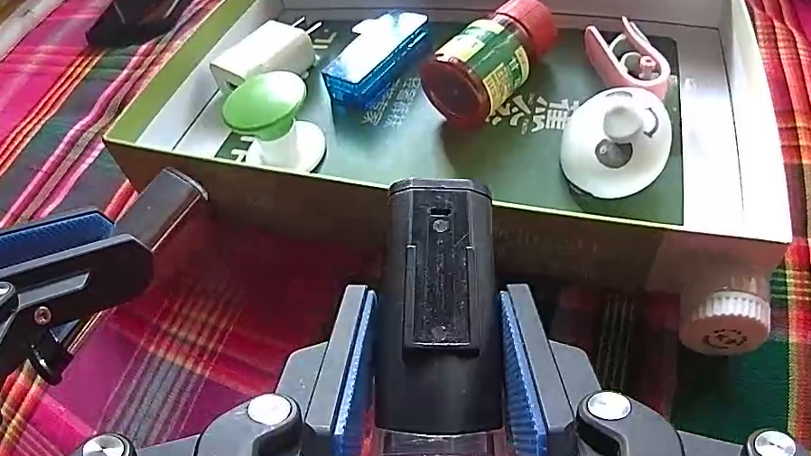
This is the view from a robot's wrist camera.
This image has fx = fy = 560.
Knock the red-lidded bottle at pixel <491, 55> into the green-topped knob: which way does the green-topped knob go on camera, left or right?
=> Left
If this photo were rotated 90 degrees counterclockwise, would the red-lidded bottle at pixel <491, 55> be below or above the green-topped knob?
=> Above
